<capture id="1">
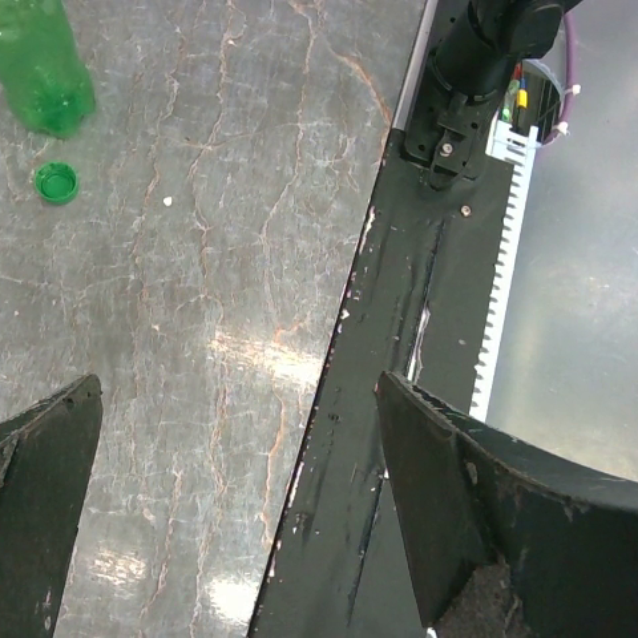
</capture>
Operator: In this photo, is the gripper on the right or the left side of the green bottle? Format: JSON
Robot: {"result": "right"}
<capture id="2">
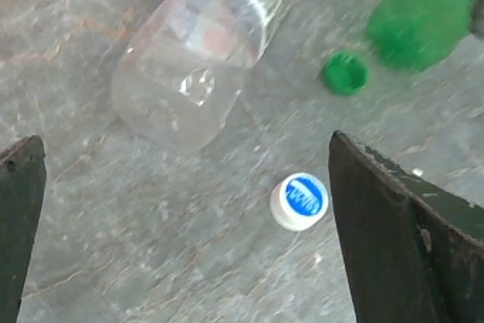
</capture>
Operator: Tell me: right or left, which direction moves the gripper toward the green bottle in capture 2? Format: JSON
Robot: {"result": "right"}
